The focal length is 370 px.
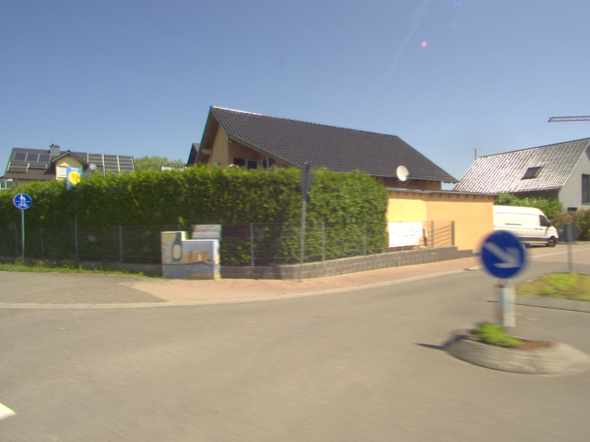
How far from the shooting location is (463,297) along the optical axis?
8.26m

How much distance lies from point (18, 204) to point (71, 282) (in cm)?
682

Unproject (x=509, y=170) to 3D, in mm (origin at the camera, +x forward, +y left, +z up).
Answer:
(35654, -21229, 4788)

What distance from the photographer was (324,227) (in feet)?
39.5

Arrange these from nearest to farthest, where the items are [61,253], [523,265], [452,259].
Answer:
[523,265] < [61,253] < [452,259]

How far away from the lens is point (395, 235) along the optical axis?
1521cm

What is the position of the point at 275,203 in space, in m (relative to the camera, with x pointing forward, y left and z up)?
(11.23, 0.56, 0.50)

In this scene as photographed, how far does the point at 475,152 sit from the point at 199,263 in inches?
1552

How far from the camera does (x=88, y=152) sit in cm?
4975

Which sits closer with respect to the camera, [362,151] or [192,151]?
[362,151]

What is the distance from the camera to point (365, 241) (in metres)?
13.8

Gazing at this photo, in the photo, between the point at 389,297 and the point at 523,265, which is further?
the point at 389,297

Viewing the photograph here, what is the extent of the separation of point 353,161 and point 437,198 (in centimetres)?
588

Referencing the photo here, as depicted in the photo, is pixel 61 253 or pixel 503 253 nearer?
pixel 503 253

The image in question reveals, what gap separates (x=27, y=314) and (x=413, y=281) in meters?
9.70

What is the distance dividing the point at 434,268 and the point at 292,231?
7.34m

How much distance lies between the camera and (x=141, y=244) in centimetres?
1278

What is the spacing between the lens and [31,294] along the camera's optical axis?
29.9 feet

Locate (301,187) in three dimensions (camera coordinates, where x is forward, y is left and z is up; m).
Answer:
(11.44, -0.21, 0.99)

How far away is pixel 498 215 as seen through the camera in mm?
21742

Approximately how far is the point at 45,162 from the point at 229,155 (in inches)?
1358

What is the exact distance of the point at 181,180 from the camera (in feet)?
39.1

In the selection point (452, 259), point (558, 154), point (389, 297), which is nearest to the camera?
point (389, 297)
